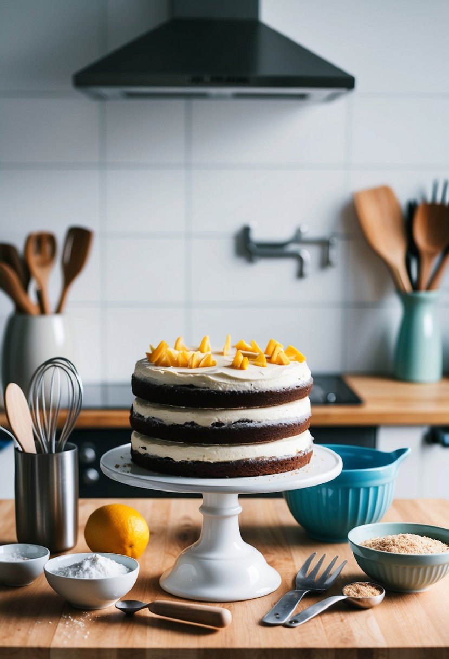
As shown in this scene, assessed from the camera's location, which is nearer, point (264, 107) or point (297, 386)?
point (297, 386)

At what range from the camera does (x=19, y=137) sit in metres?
2.51

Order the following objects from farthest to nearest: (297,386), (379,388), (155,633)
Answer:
(379,388), (297,386), (155,633)

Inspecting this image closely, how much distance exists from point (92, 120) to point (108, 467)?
1.72 m

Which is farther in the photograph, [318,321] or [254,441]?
[318,321]

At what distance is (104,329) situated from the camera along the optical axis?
2.60 meters

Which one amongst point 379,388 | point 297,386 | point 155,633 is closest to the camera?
point 155,633

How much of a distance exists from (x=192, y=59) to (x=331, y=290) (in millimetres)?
965

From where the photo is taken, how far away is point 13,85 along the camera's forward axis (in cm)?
249

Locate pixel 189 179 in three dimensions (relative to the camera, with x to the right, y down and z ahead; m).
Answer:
(-0.12, -0.53, 2.55)

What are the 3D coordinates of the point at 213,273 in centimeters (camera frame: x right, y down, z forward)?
(-4, -20, 259)

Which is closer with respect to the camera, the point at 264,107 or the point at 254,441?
the point at 254,441

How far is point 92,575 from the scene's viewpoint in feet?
3.18

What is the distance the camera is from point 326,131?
2547 mm

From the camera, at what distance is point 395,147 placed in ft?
8.43

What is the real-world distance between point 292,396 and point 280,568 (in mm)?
275

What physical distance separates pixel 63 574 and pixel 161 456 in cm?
21

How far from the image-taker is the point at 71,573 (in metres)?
0.98

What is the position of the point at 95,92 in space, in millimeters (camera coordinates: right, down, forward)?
(-394, -724, 2209)

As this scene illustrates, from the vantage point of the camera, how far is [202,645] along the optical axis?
0.89 metres

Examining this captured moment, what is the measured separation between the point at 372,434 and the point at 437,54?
4.49ft

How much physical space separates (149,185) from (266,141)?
44cm

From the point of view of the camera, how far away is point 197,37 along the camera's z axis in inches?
84.7
